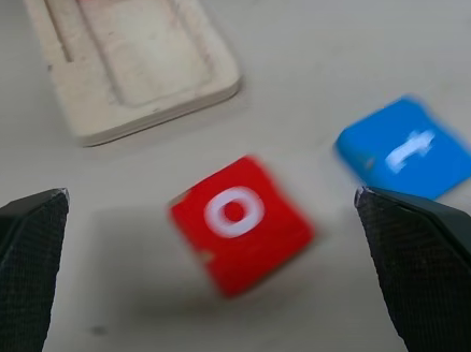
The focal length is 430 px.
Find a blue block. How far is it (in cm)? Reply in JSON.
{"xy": [398, 149], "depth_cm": 12.3}
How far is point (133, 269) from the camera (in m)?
0.115
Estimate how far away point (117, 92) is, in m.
0.143
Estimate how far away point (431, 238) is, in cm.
7.2
